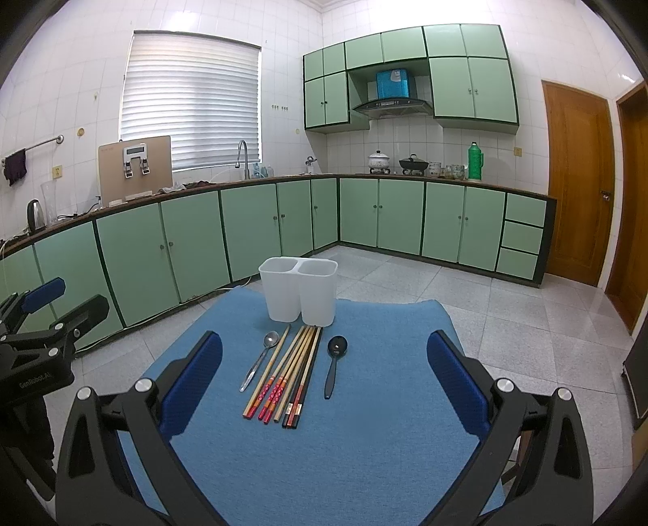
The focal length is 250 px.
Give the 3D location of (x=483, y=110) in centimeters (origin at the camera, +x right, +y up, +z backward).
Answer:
(133.2, 130.0, -147.2)

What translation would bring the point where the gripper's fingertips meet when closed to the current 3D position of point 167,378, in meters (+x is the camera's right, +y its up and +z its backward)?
(-0.059, -0.005, 0.059)

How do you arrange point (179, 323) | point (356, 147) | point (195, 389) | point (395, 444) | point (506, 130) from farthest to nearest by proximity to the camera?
point (356, 147)
point (506, 130)
point (179, 323)
point (395, 444)
point (195, 389)

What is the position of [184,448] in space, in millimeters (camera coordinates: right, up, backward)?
(-187, -246, -223)

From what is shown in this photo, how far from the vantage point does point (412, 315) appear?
1.750ft

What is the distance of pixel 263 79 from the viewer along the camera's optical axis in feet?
6.754

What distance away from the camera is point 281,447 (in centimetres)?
25.0

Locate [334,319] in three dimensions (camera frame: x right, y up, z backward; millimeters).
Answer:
(21, -118, -535)

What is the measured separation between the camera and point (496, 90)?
130.7 centimetres

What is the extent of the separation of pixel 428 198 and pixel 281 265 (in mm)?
1876

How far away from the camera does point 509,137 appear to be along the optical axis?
1.705 metres

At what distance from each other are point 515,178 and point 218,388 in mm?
2743

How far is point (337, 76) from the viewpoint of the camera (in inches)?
85.61

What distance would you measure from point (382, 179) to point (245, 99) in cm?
160.1

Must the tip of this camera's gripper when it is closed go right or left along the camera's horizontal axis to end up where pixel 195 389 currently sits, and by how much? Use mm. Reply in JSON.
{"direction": "left", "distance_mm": 53}

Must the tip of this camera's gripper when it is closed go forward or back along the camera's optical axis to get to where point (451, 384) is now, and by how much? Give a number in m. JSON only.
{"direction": "back", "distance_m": 0.045}

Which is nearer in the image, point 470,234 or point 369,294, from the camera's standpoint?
point 369,294

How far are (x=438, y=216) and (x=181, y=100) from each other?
248.3 centimetres

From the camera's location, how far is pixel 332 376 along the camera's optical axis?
372mm

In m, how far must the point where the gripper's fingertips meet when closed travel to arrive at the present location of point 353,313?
0.435

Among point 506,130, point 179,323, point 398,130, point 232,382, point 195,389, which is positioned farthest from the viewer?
point 398,130

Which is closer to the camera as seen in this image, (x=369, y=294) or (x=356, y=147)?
(x=369, y=294)

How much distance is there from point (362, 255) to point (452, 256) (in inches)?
34.58

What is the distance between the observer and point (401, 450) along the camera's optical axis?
23.6 cm

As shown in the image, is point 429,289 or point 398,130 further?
point 398,130

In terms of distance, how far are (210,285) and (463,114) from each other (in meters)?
2.465

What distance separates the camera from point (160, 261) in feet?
4.280
